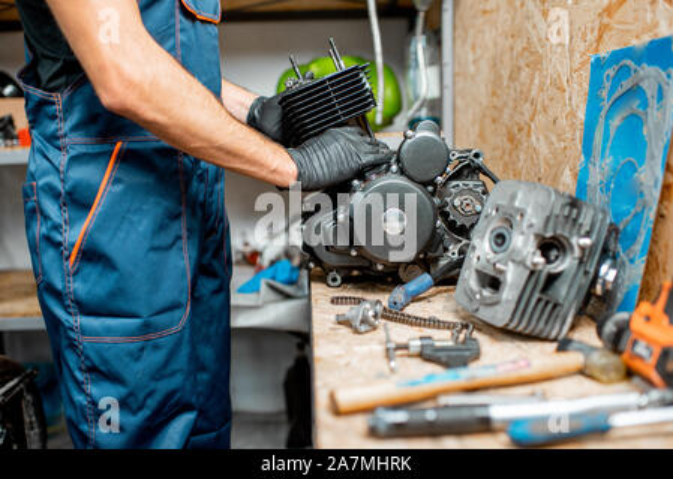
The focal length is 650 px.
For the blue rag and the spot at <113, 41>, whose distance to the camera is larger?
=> blue rag
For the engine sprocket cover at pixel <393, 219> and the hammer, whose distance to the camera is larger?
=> engine sprocket cover
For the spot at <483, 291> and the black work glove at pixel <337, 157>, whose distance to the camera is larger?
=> black work glove at pixel <337, 157>
